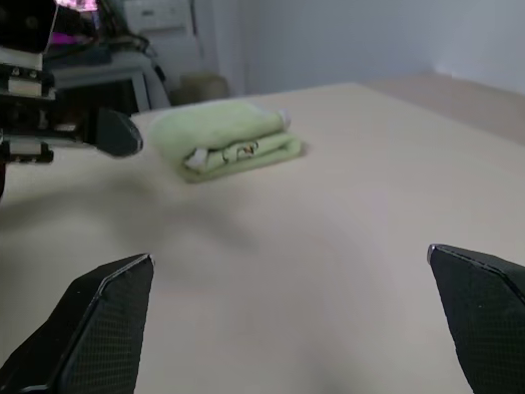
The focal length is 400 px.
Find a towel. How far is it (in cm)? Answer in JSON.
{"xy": [211, 140], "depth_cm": 42.3}
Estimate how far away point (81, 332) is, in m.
0.063
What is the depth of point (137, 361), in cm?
8.5
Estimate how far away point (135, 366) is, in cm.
8.4
